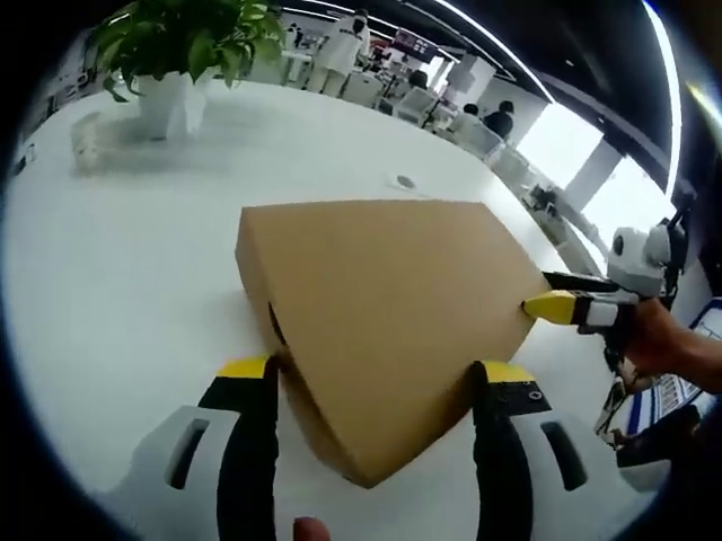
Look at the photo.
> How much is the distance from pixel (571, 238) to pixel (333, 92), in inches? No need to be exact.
It comes to 115 in.
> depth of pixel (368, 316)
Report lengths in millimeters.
About 111 mm from the camera.
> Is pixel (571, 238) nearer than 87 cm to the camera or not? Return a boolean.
false
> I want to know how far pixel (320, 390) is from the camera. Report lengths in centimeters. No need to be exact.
8 cm or so.
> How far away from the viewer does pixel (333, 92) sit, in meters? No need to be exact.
Roughly 2.22 m.
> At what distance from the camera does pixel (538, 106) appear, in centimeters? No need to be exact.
379 cm or so.
